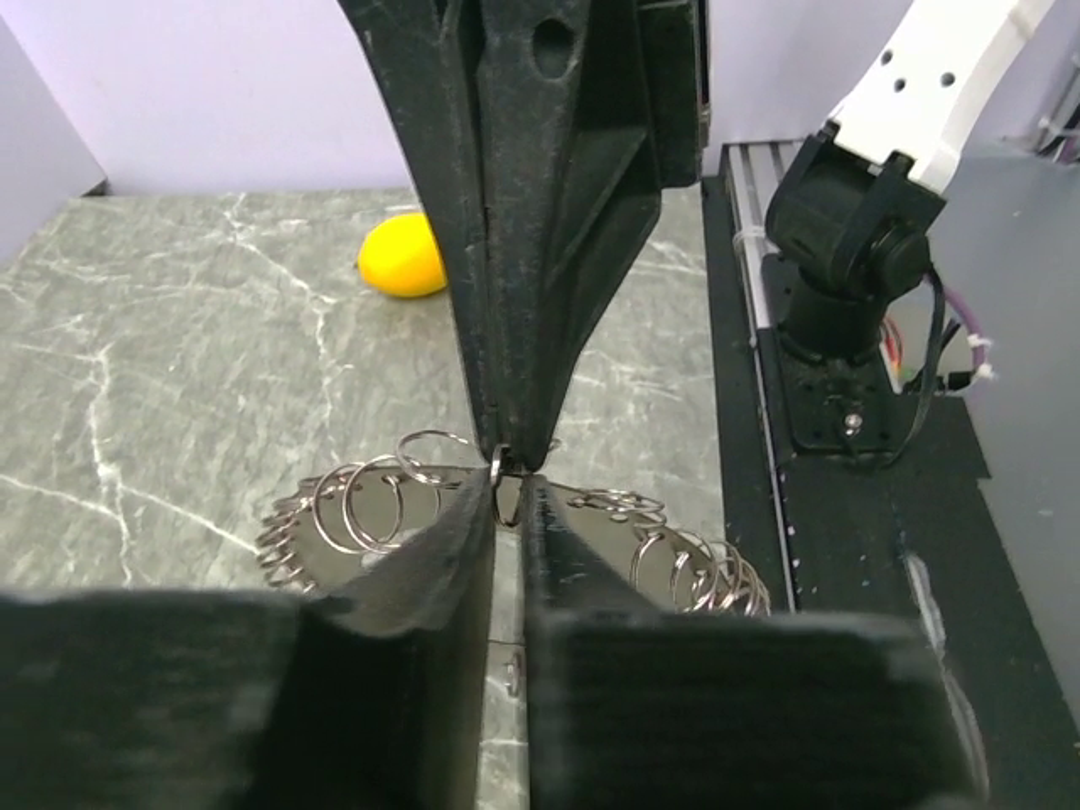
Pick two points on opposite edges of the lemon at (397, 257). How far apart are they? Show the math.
Real span ≈ 6.4 cm
Edge pixels: (385, 221), (410, 295)
Span in pixels = √((410 − 385)² + (295 − 221)²) = 78 px
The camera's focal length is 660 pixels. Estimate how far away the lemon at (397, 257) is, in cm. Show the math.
Depth = focal length × real span / span in pixels = 660 × 6.4 / 78 = 54.2 cm
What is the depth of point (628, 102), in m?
0.139
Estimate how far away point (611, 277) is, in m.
0.157
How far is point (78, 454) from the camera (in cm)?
48.6
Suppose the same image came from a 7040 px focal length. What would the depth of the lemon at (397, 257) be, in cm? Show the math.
Depth = focal length × real span / span in pixels = 7040 × 6.4 / 78 = 577.6 cm
